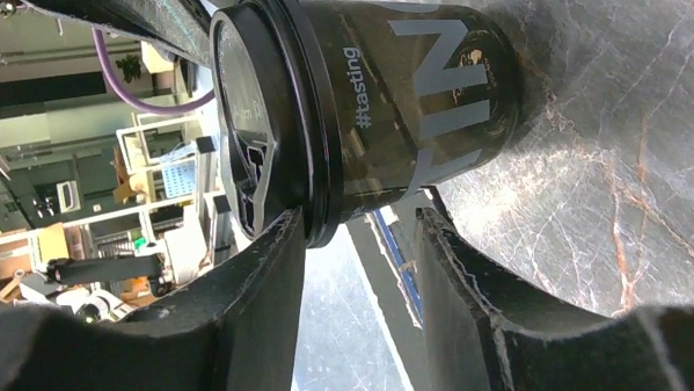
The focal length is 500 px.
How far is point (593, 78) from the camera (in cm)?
16.2
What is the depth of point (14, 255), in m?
3.042
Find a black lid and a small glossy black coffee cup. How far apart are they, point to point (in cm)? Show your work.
Black lid: at (263, 150), depth ≈ 14.4 cm
Small glossy black coffee cup: at (369, 88), depth ≈ 14.5 cm
Gap in the image plane ≈ 3.5 cm
Depth gap = 14.5 - 14.4 = 0.1 cm
Straight-line distance = √(gap in the image plane² + depth gap²) = √(3.5² + 0.1²) = 3.5 cm
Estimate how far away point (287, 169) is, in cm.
13.6
